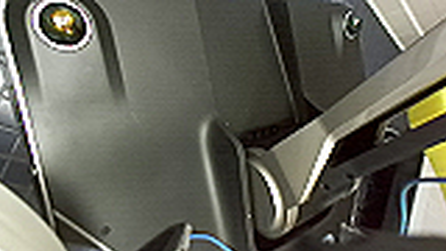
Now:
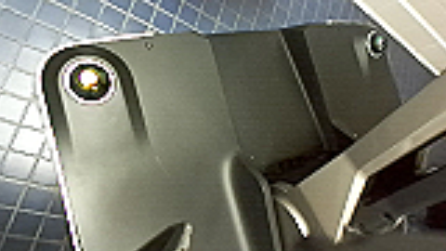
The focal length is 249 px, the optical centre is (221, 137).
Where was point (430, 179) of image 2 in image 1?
[389, 145]
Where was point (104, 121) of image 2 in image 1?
[78, 70]
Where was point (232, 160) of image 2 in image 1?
[210, 123]
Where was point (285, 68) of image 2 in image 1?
[266, 38]
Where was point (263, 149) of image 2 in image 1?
[239, 116]
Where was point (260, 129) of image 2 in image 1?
[237, 96]
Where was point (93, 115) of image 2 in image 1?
[65, 62]
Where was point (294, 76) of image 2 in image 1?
[273, 48]
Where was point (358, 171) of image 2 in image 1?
[329, 134]
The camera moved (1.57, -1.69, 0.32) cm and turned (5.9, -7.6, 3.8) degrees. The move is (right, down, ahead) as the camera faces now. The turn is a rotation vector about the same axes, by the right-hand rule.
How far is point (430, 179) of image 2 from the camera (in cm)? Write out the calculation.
Same point in image 1: (389, 145)
Lens distortion: small
Corrected for the turn = (389, 145) rotated by (-5.9, 7.6, -3.8) degrees = (445, 159)
Shift in y = 159 - 179 = -20 px
Pixels from centre = 159 - 137 = 22 px
Depth = (focal length * move down - pixels from centre * move ahead) / shift = (249 * (-1.69) - 22 * 0.32) / (-20) = (-420.81 - 7.04) / (-20) = -427.85 / (-20) = 21.4 cm
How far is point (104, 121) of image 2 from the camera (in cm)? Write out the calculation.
Same point in image 1: (78, 70)
Lens distortion: small
Corrected for the turn = (78, 70) rotated by (-5.9, 7.6, -3.8) degrees = (118, 108)
Shift in x = 118 - 104 = 14 px
Pixels from centre = 118 - 221 = -103 px
Depth = (focal length * move right - pixels from centre * move ahead) / shift = (249 * 1.57 - (-103) * 0.32) / 14 = (390.93 - (-32.96)) / 14 = 423.89 / 14 = 30.3 cm
